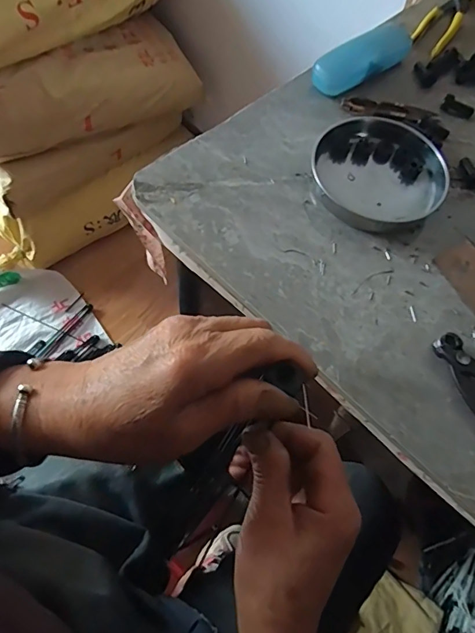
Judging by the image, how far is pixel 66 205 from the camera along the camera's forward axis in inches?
47.92

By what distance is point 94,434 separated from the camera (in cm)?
21.5

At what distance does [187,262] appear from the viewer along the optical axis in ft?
1.467

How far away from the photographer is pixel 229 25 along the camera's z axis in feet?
4.310

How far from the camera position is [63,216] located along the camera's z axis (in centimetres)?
123.6

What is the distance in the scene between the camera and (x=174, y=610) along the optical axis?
1.443ft

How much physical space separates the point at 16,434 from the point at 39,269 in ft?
3.933

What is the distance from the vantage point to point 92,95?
1.050m

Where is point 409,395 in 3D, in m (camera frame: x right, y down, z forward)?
(0.149, 0.068, 0.390)

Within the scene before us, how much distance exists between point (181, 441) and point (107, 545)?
31.4cm

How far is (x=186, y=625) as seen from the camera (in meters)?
0.430

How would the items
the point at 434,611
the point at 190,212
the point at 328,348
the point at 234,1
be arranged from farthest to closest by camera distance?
the point at 234,1, the point at 434,611, the point at 190,212, the point at 328,348

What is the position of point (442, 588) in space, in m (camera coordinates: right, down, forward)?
(0.475, 0.629, 1.042)

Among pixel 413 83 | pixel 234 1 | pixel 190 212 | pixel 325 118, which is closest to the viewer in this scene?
pixel 190 212

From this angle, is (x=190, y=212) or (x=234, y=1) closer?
(x=190, y=212)

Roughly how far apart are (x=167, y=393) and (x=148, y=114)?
1.142m

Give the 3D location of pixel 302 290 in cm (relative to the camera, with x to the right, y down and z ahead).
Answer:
(6.2, -2.5, 42.7)

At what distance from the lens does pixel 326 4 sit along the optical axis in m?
1.429

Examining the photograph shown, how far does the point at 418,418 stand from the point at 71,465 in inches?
14.62

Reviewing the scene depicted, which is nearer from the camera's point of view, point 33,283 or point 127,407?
point 127,407

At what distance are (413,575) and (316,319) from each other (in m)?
0.915

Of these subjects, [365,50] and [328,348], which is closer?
[328,348]

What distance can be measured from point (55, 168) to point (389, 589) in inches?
50.19
